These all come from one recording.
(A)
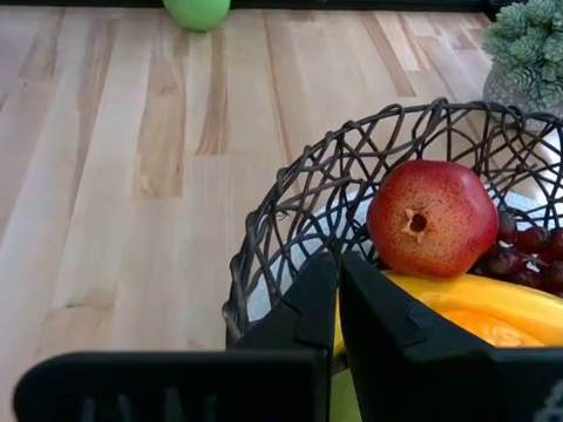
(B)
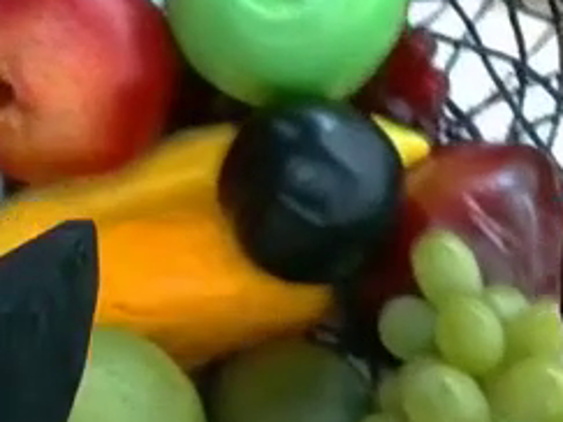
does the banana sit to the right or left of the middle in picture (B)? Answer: left
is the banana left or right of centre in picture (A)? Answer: right
